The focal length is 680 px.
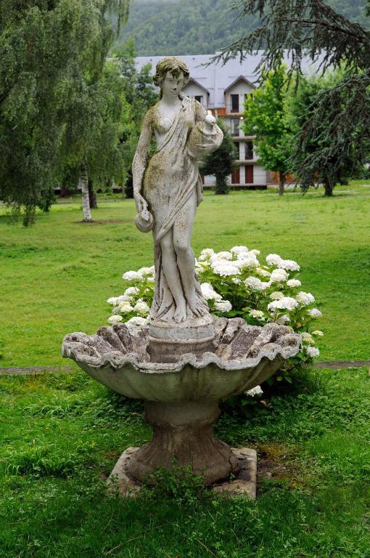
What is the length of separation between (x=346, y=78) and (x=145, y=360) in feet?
34.9

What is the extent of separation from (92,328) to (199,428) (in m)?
5.55

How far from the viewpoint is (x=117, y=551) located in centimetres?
425

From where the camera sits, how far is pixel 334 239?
1956 cm

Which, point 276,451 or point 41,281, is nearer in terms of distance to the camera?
point 276,451

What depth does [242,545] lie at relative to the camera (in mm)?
4277

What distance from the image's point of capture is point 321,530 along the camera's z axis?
4508 mm

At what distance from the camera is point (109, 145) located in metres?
23.9

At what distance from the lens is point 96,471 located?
18.5 feet

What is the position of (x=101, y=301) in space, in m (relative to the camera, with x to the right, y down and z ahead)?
(-1.56, 0.42, 12.73)

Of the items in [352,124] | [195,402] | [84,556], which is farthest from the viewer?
[352,124]

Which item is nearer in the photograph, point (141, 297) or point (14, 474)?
point (14, 474)

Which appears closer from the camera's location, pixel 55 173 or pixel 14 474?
pixel 14 474

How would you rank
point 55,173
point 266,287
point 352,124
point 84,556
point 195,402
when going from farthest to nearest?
point 55,173 → point 352,124 → point 266,287 → point 195,402 → point 84,556

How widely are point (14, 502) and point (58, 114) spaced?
619 inches

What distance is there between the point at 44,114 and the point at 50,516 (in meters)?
15.5

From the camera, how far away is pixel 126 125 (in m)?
33.3

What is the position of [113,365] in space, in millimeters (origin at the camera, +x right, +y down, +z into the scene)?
(-481, 584, 4566)

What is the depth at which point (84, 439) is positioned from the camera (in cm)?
630

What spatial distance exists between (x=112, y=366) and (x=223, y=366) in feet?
2.49

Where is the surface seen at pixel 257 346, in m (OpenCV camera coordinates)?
(0.58, 0.54, 5.42)

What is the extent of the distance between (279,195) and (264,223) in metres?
18.7

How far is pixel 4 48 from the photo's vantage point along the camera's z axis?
17.7 m
